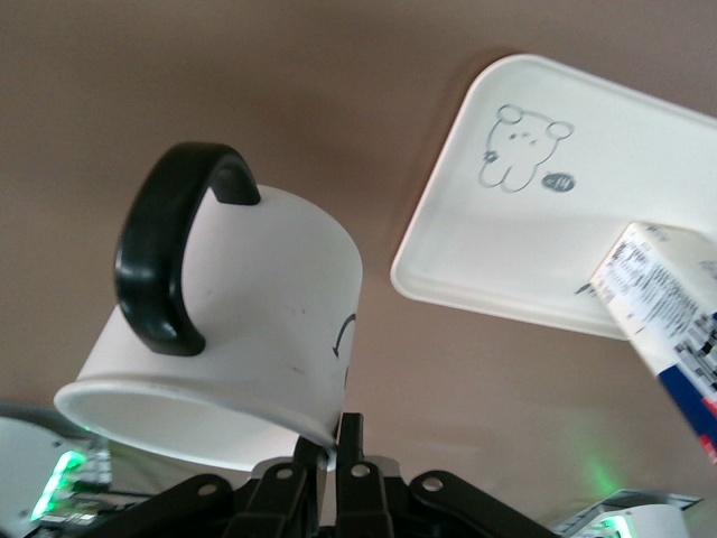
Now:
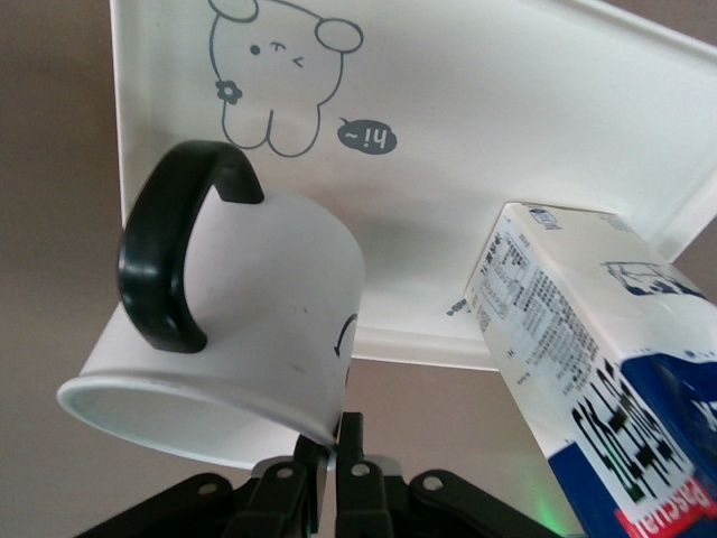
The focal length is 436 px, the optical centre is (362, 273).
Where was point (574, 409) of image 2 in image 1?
[675, 346]
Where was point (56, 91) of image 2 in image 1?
[399, 154]
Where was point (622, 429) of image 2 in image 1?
[709, 353]
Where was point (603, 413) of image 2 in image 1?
[698, 344]
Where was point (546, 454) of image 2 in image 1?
[655, 373]
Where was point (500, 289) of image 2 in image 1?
[624, 276]
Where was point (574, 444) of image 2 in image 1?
[674, 366]
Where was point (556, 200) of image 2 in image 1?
[663, 221]
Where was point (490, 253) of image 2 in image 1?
[616, 254]
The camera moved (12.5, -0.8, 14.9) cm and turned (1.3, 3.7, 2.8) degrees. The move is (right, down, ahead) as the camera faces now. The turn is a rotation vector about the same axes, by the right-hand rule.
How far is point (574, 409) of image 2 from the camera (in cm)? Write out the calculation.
Same point in image 1: (675, 346)
Lens distortion: small
With the camera's turn undone = (675, 346) rotated by (-1.3, -3.7, -2.8) degrees = (638, 339)
Shift in y = 339 - 409 = -70 px
Pixels from centre = 339 - 273 = 66 px
Depth = (focal length * move down - pixels from centre * move ahead) / shift = (436 * (-0.8) - 66 * 14.9) / (-70) = (-348.8 - 983.4) / (-70) = -1332.2 / (-70) = 19.0 cm
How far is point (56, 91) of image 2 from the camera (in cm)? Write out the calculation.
Same point in image 1: (399, 154)
Lens distortion: small
With the camera's turn undone = (399, 154) rotated by (-1.3, -3.7, -2.8) degrees = (365, 164)
Shift in x = 365 - 56 = 309 px
Pixels from centre = 365 - 362 = 3 px
Depth = (focal length * move right - pixels from centre * move ahead) / shift = (436 * 12.5 - 3 * 14.9) / 309 = (5450 - 44.7) / 309 = 5405.3 / 309 = 17.5 cm
